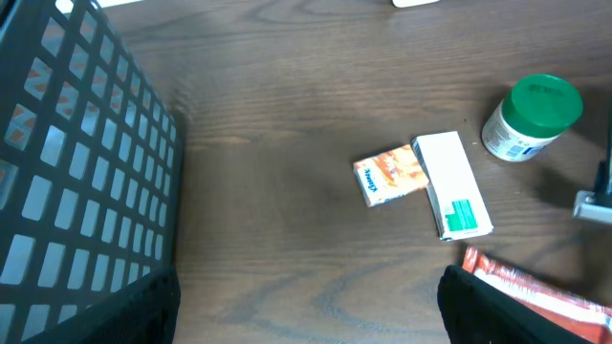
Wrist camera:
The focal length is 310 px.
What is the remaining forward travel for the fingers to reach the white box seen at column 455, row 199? 22.7 centimeters.
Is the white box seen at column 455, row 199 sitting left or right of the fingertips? Right.
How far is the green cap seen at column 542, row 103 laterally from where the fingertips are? 23.9 centimeters to the right.
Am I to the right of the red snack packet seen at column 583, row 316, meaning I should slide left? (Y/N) N.
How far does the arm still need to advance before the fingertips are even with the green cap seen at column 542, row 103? 24.3 centimeters.
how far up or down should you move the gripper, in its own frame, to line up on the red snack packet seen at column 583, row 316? 19.1 centimeters down.
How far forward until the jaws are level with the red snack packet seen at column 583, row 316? 14.1 centimeters.
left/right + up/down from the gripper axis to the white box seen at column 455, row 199 16.5 centimeters to the right, 10.7 centimeters down.
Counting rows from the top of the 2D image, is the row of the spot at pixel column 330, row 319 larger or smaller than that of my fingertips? Larger.
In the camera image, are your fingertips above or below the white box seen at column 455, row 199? Below.
